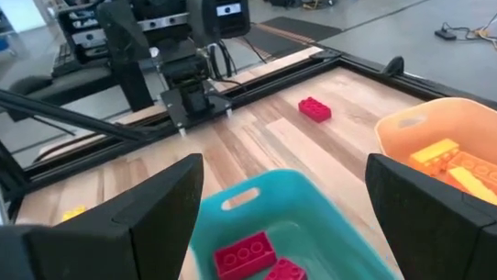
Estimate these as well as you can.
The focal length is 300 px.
(1) Pushing the yellow brick at (460, 173) leftward: does that bring it nearer the image centre?
Solution: yes
(2) Of the gripper's left or right sides in the wrist camera view, which one lacks the yellow brick at (460, 173)?
Solution: left
